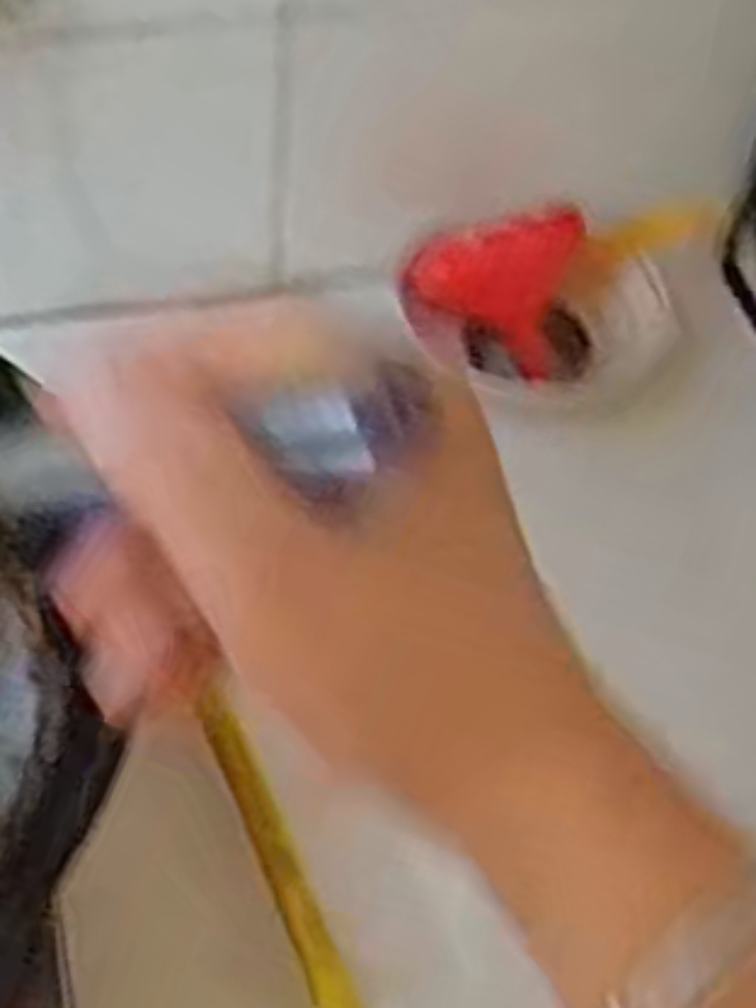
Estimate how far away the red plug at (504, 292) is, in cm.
84.9
